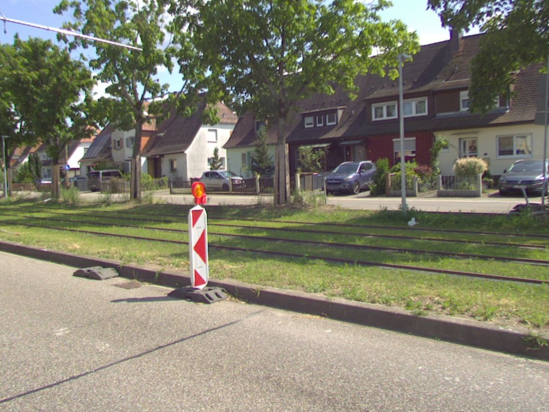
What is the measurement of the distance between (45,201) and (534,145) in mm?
29707

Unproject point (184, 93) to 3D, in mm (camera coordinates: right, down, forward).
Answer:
(-4880, -5909, 24670)

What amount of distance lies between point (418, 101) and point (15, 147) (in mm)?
32264

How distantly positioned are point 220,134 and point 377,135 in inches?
774

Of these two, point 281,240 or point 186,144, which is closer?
point 281,240

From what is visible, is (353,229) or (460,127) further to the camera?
(460,127)

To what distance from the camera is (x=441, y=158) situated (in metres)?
27.9

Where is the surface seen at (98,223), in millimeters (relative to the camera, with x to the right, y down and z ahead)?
(-6257, 622, 16127)

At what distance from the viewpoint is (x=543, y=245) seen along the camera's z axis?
30.1 ft

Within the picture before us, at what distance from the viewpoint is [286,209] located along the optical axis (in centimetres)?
1681

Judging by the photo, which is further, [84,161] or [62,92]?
[84,161]

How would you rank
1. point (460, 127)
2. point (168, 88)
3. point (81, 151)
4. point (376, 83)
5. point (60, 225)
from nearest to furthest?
point (60, 225)
point (460, 127)
point (168, 88)
point (376, 83)
point (81, 151)

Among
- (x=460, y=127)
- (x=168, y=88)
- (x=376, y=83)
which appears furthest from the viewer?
(x=376, y=83)

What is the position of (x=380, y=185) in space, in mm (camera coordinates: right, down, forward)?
(5246, -1022, 23569)

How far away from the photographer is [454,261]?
800 centimetres

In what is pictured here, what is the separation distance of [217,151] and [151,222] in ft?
72.7

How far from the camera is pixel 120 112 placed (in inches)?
989

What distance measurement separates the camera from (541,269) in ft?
23.3

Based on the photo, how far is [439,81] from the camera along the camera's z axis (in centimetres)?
2991

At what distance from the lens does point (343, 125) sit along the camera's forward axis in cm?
3250

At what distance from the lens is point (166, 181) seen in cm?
4173

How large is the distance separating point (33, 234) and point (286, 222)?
7683 millimetres

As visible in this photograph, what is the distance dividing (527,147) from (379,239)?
19136mm
